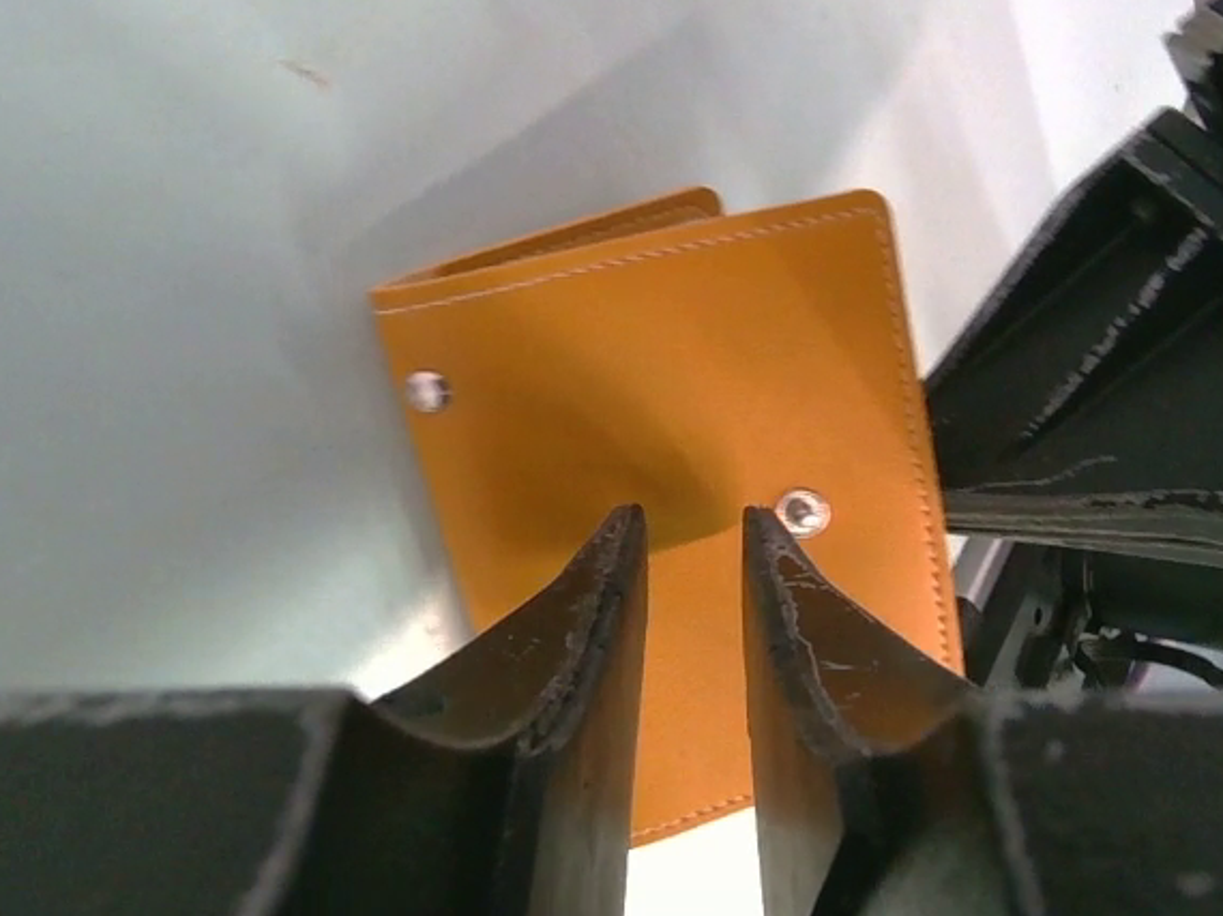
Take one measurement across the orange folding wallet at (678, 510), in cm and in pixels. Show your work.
Physical size ≈ 8.2 cm
Edge pixels: (455, 579), (927, 435)
Size in the image = √((927 - 455)² + (579 - 435)²) = 493 px
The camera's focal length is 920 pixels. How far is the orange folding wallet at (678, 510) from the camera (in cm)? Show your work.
Distance = focal length × physical size / size in the image = 920 × 8.2 / 493 = 15.3 cm
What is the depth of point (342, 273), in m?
0.135
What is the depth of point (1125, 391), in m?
0.147
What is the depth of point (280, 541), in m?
0.131
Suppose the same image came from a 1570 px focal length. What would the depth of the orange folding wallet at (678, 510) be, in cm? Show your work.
Distance = focal length × physical size / size in the image = 1570 × 8.2 / 493 = 26.1 cm
